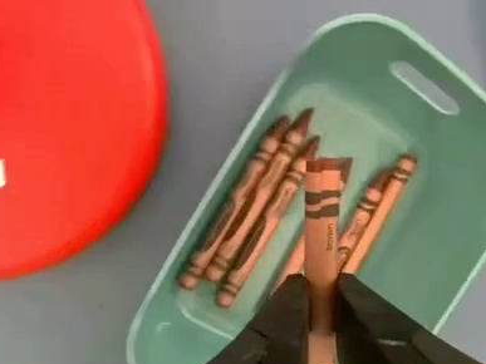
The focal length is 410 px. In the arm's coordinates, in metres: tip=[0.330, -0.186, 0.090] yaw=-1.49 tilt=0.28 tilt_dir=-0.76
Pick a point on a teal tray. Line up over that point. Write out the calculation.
Teal tray: at (456, 188)
Spot straight below the gripper: (270, 235)
Offset right in the image ≈ 0.081 m
Offset up in the image ≈ 0.023 m
Image right, in the arm's axes = (cos(yaw), sin(yaw)) = (cos(-1.49), sin(-1.49)) = (0.081, -0.997)
Image up, in the arm's axes = (-sin(yaw), cos(yaw)) = (0.997, 0.081)
Move = offset right * image right + offset up * image up = 0.081 * (0.081, -0.997) + 0.023 * (0.997, 0.081) = (0.029, -0.079) m
Target = tip + move = (0.330, -0.186) + (0.029, -0.079) = (0.359, -0.265) m
Length of the move = sqrt(0.029^2 + (-0.079)^2) = 0.084 m
Already lined up (within 0.02 m)? 0.084 >= 0.02, so no
